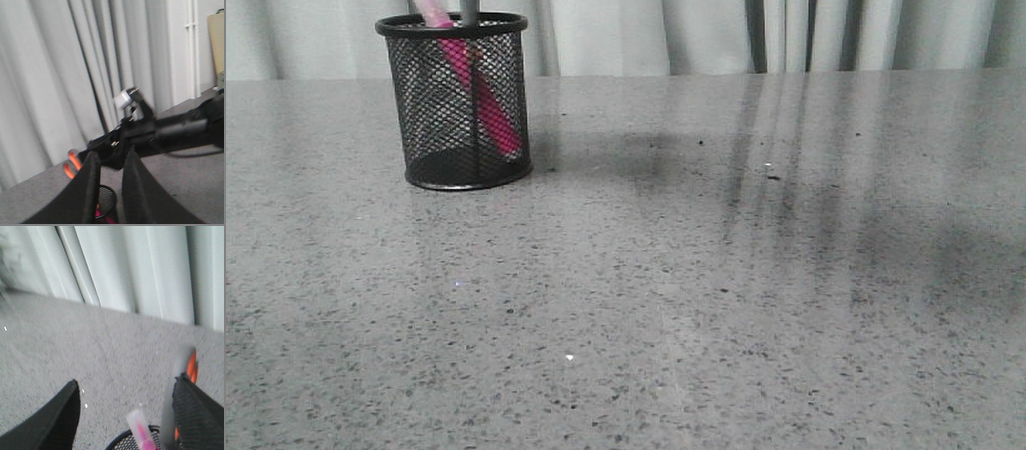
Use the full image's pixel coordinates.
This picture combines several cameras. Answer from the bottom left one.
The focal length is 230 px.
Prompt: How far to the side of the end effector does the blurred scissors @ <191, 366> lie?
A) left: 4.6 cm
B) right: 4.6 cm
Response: B)

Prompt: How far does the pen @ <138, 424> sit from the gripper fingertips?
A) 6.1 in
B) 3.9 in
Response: B)

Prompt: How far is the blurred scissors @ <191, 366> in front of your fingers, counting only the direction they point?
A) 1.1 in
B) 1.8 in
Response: B)

